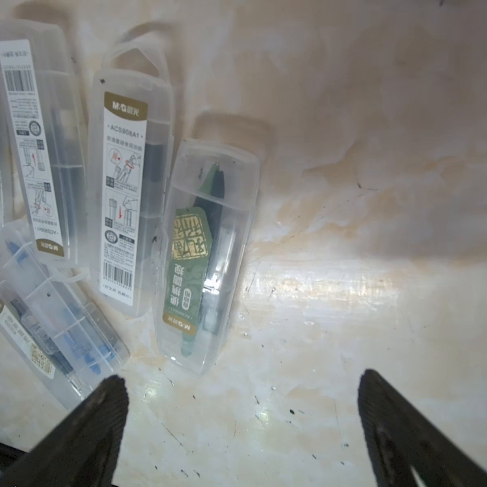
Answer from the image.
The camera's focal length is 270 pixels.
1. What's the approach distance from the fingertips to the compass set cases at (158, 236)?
68 millimeters.
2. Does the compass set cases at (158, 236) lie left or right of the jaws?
Left.
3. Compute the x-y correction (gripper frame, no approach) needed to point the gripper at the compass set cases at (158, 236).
47 millimeters to the left and 21 millimeters up.
